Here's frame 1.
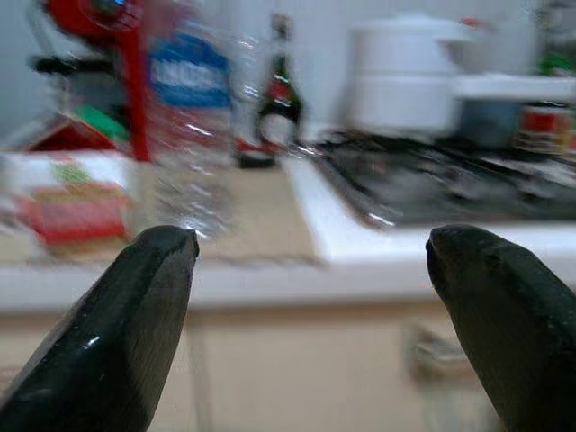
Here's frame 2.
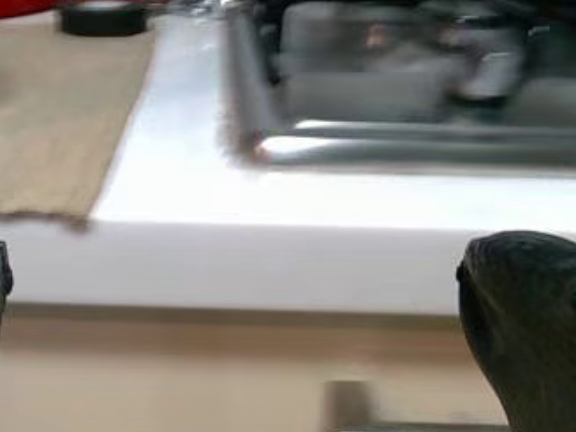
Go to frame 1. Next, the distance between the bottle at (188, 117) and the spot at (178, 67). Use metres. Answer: 0.038
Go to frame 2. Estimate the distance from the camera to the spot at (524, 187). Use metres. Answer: 0.288
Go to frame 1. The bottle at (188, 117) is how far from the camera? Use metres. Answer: 0.287
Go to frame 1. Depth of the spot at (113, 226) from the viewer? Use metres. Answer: 0.287
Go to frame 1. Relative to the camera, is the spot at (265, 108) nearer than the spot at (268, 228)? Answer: No.
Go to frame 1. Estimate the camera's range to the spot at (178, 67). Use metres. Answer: 0.270
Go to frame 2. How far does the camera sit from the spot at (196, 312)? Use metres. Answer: 0.270
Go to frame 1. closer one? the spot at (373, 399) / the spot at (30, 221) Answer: spot at (30, 221)
